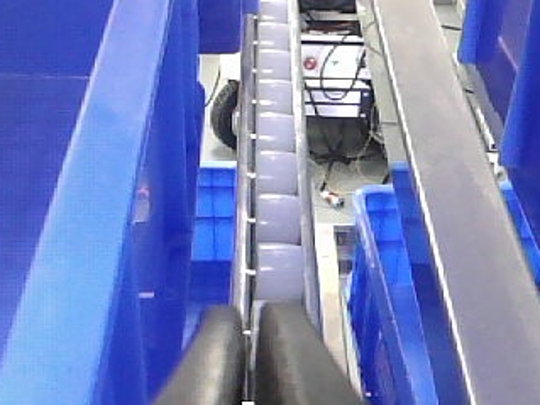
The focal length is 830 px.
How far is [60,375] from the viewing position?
11.8cm

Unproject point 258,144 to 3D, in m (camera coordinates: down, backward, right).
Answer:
(-0.033, -0.475, -0.007)

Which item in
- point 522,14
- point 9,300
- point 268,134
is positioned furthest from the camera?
point 268,134

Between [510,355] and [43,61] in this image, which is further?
[43,61]

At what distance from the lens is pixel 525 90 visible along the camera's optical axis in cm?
38.0

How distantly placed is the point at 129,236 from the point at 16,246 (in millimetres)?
229

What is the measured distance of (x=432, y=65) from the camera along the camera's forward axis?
0.41 m

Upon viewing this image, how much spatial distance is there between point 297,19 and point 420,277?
310mm

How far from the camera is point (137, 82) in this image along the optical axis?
0.18 metres

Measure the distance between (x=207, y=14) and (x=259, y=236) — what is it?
0.545 ft

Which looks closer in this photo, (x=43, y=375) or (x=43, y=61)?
(x=43, y=375)

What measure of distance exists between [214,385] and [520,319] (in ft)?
0.69

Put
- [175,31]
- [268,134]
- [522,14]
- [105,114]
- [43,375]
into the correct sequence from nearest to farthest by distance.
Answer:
1. [43,375]
2. [105,114]
3. [175,31]
4. [522,14]
5. [268,134]

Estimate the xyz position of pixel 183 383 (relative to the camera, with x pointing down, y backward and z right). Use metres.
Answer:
(0.020, -0.093, -0.010)

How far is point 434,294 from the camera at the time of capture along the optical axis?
0.32 m

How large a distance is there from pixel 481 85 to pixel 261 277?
187 millimetres

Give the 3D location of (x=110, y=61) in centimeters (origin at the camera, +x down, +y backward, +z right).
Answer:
(-3.3, -19.2, -3.7)

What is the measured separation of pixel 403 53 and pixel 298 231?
0.10 meters

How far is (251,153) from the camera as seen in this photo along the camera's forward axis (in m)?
0.47

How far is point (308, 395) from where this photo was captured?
0.298 feet

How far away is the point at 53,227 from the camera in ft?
0.48

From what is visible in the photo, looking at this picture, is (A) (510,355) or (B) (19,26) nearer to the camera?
(A) (510,355)

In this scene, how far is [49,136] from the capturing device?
1.398 feet
